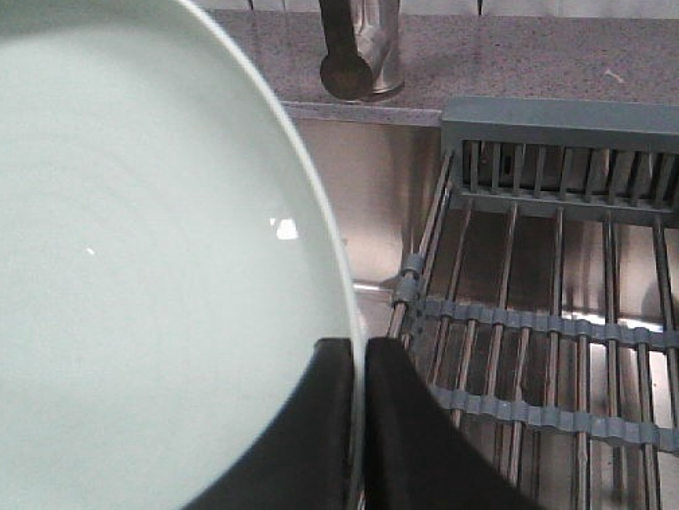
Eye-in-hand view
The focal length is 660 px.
Question: What's the depth to the slotted grey-green caddy seen at column 580, row 147?
a: 0.834 m
b: 0.487 m
c: 0.284 m
d: 0.166 m
Answer: b

Question: What's the depth to pixel column 326, row 74?
a: 0.121 m
b: 0.061 m
c: 0.242 m
d: 0.483 m
Answer: d

Question: What's the depth to the plate seen at column 108, row 256?
a: 0.232 m
b: 0.346 m
c: 0.155 m
Answer: c

Question: What's the depth to pixel column 639, row 202?
a: 0.504 m
b: 0.286 m
c: 0.889 m
d: 1.570 m
Answer: a

Question: What's the depth to pixel column 651, row 474?
a: 0.363 m
b: 0.613 m
Answer: a

Question: What's the depth to pixel column 97, row 150?
a: 0.096 m
b: 0.155 m
Answer: b

Question: I'd like the distance from the camera to pixel column 522, row 334.
a: 0.227 m
b: 0.439 m
Answer: b

